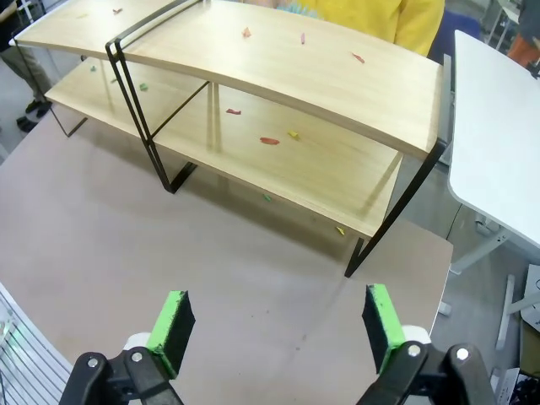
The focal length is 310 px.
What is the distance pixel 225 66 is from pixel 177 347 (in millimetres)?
292

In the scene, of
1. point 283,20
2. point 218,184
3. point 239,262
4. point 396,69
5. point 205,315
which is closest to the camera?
point 396,69

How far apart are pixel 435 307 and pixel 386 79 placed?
0.438 meters

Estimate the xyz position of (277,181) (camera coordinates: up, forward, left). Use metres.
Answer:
(0.039, 0.452, -0.010)

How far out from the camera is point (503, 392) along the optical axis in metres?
1.006

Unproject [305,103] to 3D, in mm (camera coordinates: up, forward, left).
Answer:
(102, 283, -33)

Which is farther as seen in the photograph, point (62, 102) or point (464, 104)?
point (464, 104)

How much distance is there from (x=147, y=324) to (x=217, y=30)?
0.490 metres

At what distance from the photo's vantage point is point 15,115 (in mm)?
1950

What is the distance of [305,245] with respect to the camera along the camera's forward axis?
577 millimetres

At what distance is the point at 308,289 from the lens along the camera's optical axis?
53.5cm

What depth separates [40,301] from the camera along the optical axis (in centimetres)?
49.4

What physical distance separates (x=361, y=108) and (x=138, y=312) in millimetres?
492

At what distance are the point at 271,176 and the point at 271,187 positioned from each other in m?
0.020

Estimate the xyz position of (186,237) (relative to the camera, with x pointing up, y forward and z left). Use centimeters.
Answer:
(-5.7, 58.2, 16.4)

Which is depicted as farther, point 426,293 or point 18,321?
point 18,321

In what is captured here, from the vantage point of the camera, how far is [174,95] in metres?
0.556

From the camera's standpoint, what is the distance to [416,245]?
1.896 ft

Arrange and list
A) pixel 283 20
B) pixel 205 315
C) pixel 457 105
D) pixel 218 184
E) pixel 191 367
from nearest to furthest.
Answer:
pixel 283 20 → pixel 191 367 → pixel 205 315 → pixel 218 184 → pixel 457 105

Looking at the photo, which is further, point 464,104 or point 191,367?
point 464,104

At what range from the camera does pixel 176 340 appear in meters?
0.111

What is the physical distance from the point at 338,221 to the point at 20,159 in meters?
0.892

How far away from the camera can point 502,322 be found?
123.3 cm
